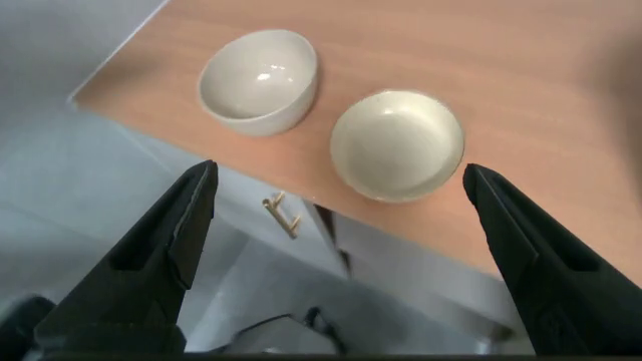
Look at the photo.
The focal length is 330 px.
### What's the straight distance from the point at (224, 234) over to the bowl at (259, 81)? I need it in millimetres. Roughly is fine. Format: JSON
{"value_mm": 686}

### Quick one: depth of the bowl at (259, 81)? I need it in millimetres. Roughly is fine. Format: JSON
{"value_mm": 467}

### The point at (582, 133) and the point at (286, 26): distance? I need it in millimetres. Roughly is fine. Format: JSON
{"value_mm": 462}

